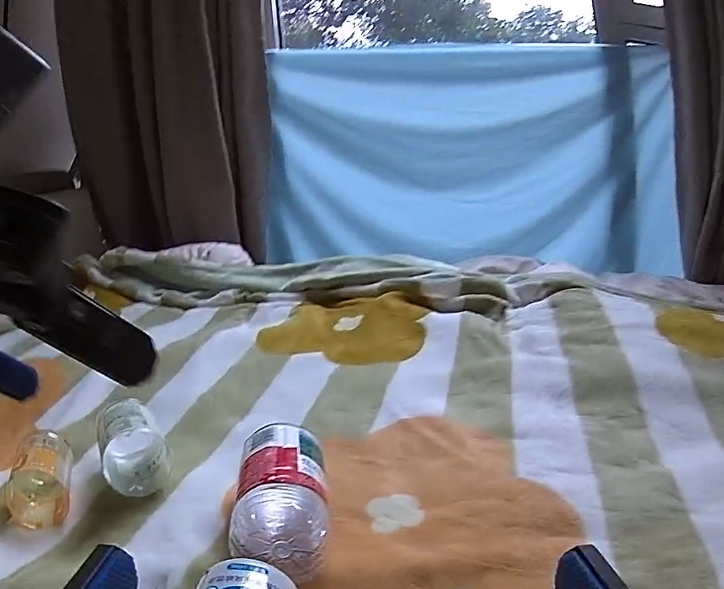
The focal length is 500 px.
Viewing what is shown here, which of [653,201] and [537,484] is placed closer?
[537,484]

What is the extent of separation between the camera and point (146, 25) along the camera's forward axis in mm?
1057

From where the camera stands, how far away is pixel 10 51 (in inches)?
3.92

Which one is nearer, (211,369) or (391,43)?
(211,369)

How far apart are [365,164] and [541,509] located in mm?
1036

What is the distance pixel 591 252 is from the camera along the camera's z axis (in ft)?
3.798

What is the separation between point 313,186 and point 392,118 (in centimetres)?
26.5

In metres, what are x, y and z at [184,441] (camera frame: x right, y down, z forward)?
(-0.173, 0.137, 0.444)

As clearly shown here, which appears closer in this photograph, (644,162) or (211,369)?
(211,369)

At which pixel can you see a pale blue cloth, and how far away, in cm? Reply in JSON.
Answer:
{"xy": [465, 155], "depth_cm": 117.8}

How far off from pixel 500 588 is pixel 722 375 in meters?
0.395

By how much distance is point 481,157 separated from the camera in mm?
1172

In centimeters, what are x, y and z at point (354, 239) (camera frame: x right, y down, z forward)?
(-1.9, -14.2, 127.0)

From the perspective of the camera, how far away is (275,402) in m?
0.515

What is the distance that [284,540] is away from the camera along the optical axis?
25.2 centimetres

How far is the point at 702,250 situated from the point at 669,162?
0.248 m

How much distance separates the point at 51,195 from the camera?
1.107 meters

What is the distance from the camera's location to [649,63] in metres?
1.001
